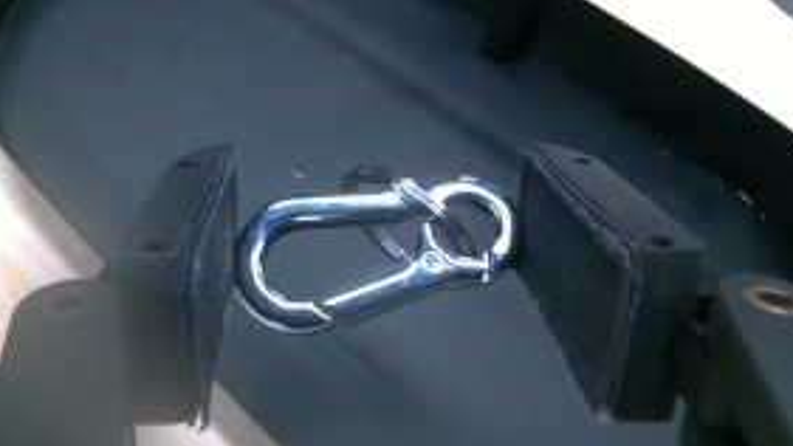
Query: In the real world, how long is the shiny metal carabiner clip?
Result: ~44 millimeters
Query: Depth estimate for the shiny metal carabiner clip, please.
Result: ~89 millimeters
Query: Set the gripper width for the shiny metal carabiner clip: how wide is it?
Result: ~17 millimeters
